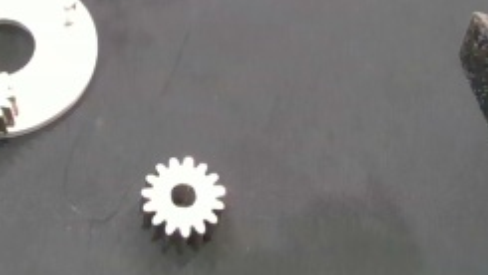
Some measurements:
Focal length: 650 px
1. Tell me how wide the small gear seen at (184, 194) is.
Somewhere near 4.6 centimeters.
